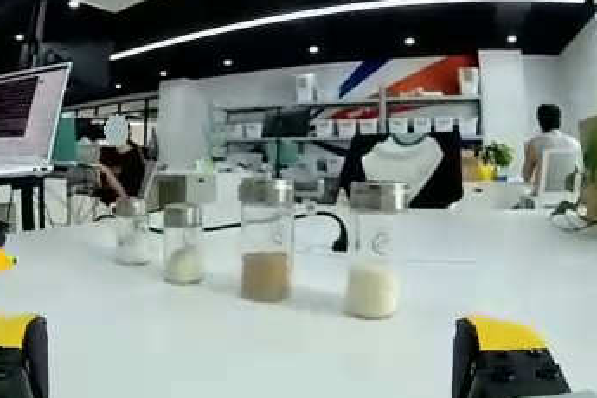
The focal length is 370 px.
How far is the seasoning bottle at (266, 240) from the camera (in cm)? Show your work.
Physical size: about 5.1 cm
Opposite edges: (241, 240), (293, 240)
Apparent size = 293 - 241 = 52 px
Distance = focal length * physical size / apparent size = 370 * 5.1 / 52 = 36.3 cm
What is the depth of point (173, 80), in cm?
575.1
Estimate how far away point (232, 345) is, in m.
0.25
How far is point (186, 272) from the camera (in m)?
0.39
